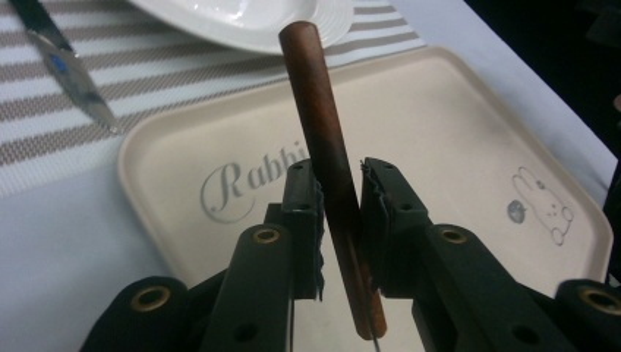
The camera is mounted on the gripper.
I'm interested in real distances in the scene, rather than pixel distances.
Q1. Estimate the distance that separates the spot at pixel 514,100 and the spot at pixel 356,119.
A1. roughly 0.294 m

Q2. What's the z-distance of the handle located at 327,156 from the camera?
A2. roughly 0.091 m

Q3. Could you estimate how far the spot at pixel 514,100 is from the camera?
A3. roughly 0.419 m

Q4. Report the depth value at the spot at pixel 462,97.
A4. roughly 0.349 m

